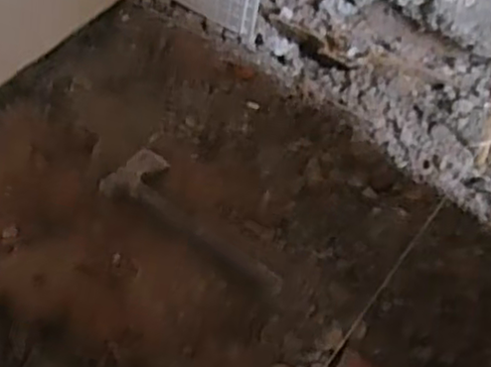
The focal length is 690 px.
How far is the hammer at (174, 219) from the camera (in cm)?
87.0
